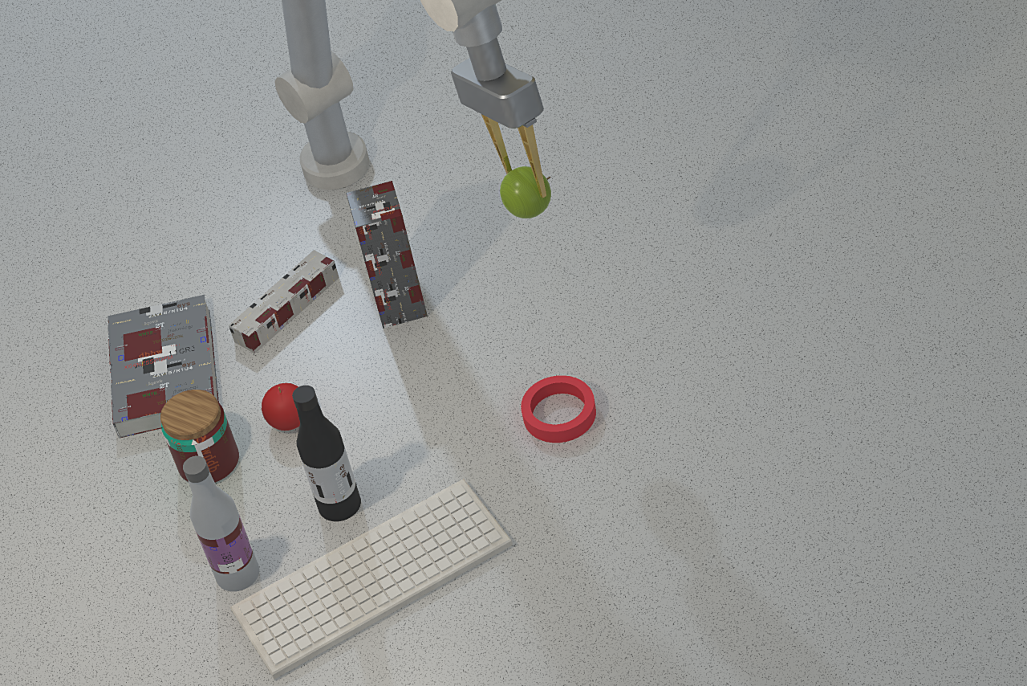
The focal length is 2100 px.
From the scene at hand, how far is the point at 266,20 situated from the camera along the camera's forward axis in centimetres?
361.4

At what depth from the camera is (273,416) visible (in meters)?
2.935

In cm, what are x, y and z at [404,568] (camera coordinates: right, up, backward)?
(-14.3, -29.6, -276.0)

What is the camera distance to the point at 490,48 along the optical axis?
105.33 inches

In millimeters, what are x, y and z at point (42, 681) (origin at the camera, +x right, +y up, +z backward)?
(-614, -441, -2740)

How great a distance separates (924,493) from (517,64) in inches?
43.02

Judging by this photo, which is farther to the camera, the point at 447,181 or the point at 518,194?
the point at 447,181

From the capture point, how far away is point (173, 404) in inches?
113.56

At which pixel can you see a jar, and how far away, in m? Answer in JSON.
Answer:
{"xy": [199, 432], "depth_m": 2.848}

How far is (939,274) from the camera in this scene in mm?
3000

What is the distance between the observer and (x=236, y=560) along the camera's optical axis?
9.024ft

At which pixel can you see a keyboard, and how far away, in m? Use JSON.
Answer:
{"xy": [369, 577], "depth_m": 2.757}

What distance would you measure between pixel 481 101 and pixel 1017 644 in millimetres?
959

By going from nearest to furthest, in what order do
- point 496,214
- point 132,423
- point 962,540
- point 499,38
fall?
point 962,540 → point 132,423 → point 496,214 → point 499,38

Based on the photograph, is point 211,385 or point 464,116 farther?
point 464,116

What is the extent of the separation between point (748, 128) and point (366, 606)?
3.366 ft

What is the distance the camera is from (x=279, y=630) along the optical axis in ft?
8.924

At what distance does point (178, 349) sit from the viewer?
306.4cm

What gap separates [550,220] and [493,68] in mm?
528
